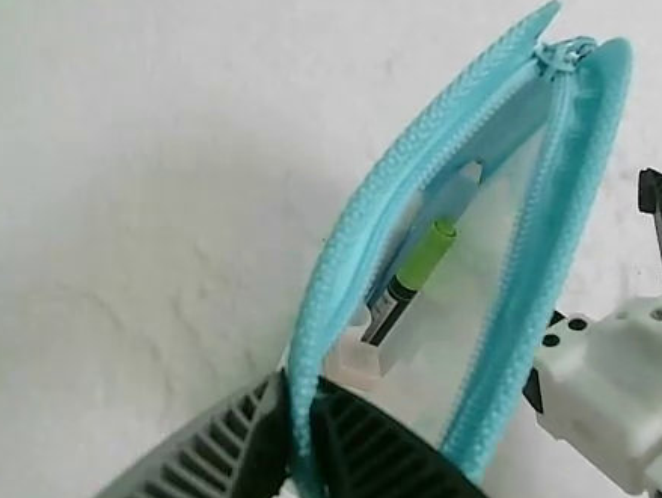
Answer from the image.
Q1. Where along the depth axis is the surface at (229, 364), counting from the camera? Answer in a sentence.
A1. The picture puts the surface at (229, 364) at a depth of 32.5 cm.

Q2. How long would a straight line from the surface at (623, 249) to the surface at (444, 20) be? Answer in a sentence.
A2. Measured in 3D, the distance from the surface at (623, 249) to the surface at (444, 20) is 15.7 cm.

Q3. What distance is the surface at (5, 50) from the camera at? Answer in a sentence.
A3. In this image, the depth of the surface at (5, 50) is roughly 39.4 cm.

